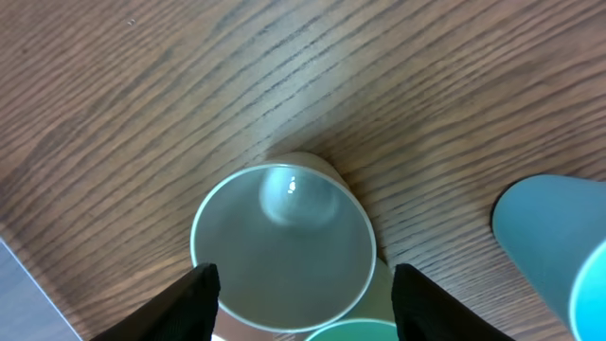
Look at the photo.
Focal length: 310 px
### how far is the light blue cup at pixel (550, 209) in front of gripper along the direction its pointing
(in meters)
0.057 m

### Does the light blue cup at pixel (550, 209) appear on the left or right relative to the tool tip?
right

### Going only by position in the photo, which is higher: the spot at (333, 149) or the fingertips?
the spot at (333, 149)

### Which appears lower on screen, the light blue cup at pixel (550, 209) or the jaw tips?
the jaw tips

